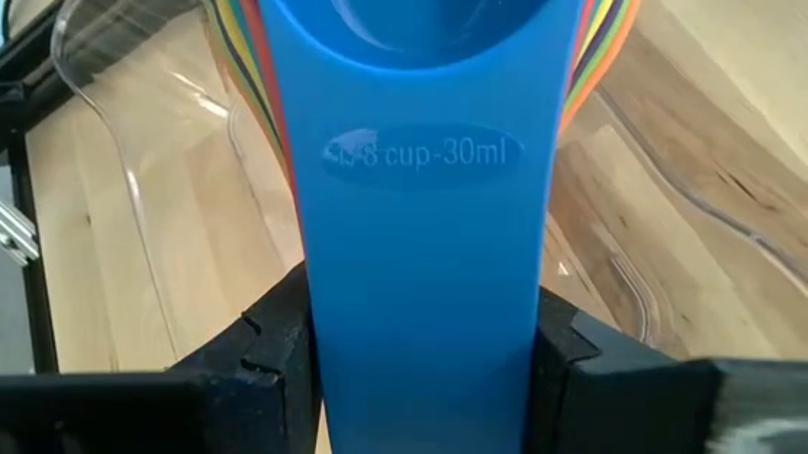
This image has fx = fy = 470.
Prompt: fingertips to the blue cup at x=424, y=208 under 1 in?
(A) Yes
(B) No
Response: B

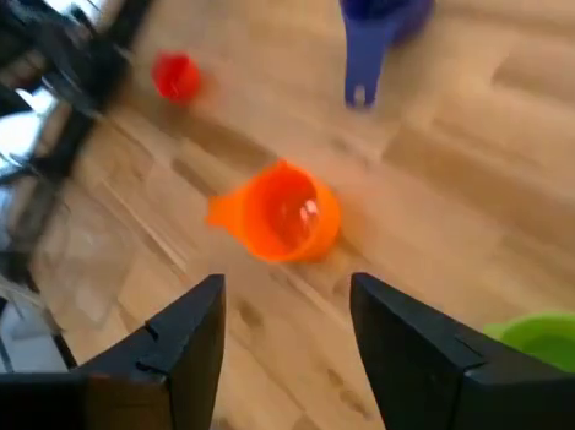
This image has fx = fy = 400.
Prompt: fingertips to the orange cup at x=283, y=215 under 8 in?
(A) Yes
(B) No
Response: B

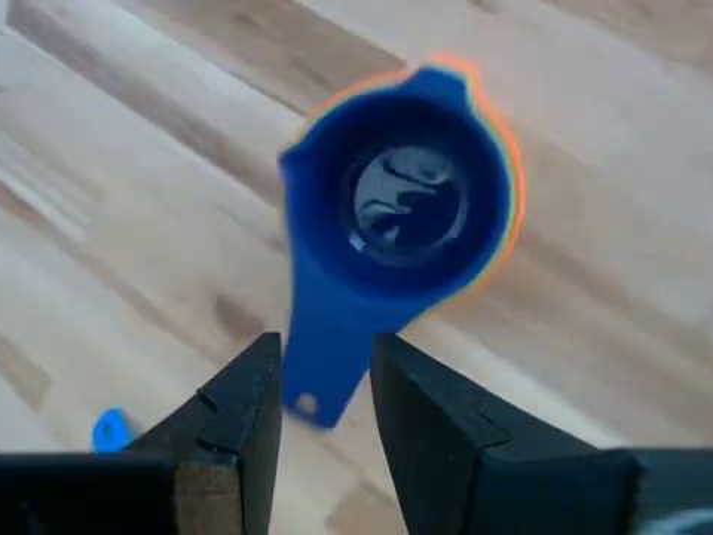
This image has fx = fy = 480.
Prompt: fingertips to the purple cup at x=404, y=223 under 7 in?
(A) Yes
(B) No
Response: A

